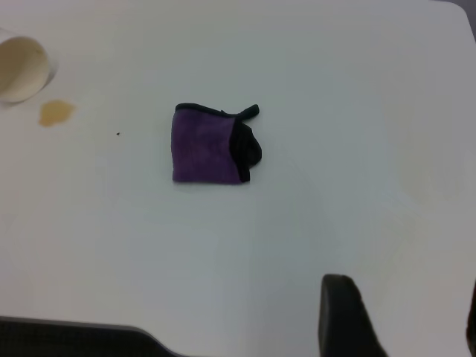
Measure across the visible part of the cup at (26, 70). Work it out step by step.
True span ≈ 8.1 cm
Opposite edges: (26, 36), (26, 98)
Span in the image = 98 − 36 = 62 px
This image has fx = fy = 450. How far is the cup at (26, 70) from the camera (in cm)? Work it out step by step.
Depth = focal length × true span ÷ span in the image = 450 × 8.1 ÷ 62 = 58.8 cm
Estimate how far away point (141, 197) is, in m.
0.54
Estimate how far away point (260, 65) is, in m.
0.67
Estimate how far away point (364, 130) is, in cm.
61.1
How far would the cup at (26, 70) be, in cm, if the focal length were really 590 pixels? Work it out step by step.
Depth = focal length × true span ÷ span in the image = 590 × 8.1 ÷ 62 = 77.1 cm
